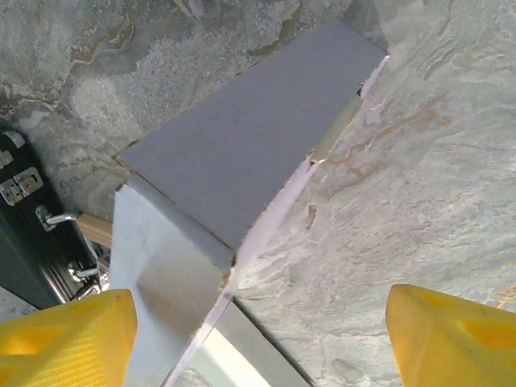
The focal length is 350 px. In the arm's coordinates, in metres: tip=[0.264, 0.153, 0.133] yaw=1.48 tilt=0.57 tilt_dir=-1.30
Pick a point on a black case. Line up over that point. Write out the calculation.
Black case: at (27, 253)
Going straight down, the gripper lands at: (381, 119)
Error right in the image ≈ -0.342 m
Error up in the image ≈ -0.223 m
Image right, in the arm's axes = (cos(yaw), sin(yaw)) = (cos(1.48), sin(1.48)) = (0.091, 0.996)
Image up, in the arm's axes = (-sin(yaw), cos(yaw)) = (-0.996, 0.091)
Move = error right * image right + error up * image up = -0.342 * (0.091, 0.996) + (-0.223) * (-0.996, 0.091) = (0.191, -0.361) m
Goal = tip + move = (0.264, 0.153) + (0.191, -0.361) = (0.455, -0.208) m
Distance to move = sqrt(0.191^2 + (-0.361)^2) = 0.408 m
Lined up to begin with (within 0.02 m)? 0.408 >= 0.02, so no
